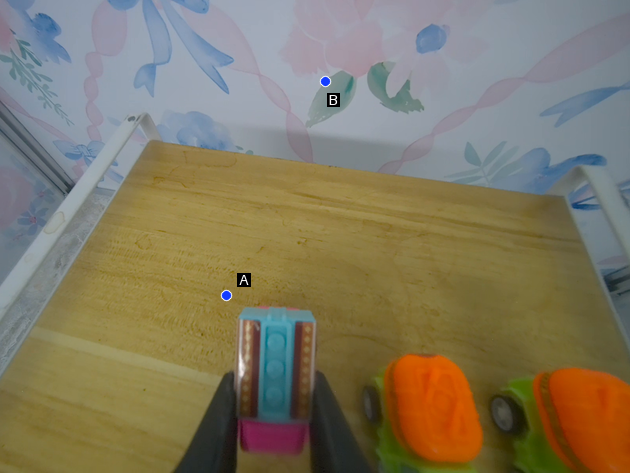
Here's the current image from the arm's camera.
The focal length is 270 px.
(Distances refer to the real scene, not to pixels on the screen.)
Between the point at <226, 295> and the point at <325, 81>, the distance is three hundred fifteen millimetres.
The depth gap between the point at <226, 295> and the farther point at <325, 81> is two hundred seventeen millimetres.
